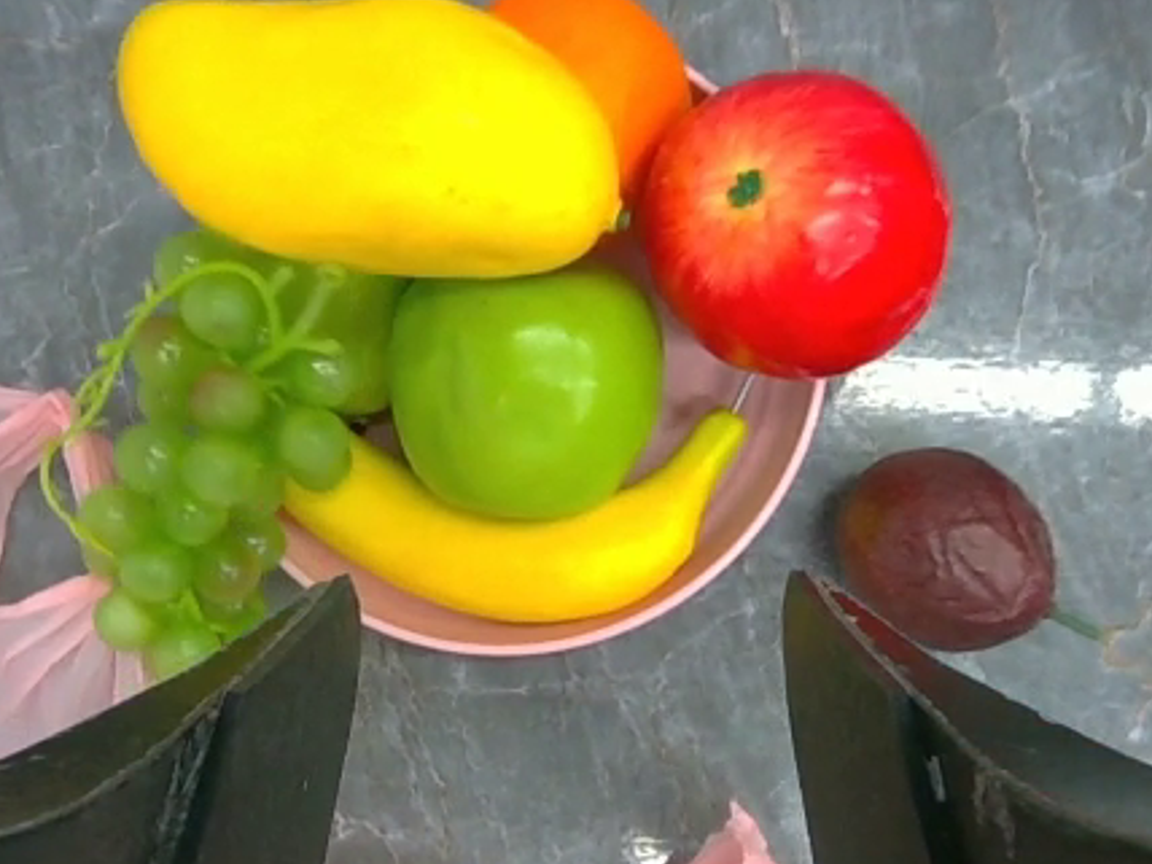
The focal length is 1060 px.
To line the banana up horizontally with the plum in the image, which way should it not slide, left or right?
Left
Using the usual image convention with the origin at the top-left corner, which has a smaller row index: the plum or the red apple?
The red apple
If the image were rotated 180 degrees, which side of the plum would the banana be on, left or right?
Right
If the picture were mirrored top-to-bottom, would the red apple then sit nearer the top edge than the banana?
No
Where should a highlight box go to cover the red apple, left or right?
Right
If you push the red apple toward the centre of the photo, on which side of it are you, left or right?
Right
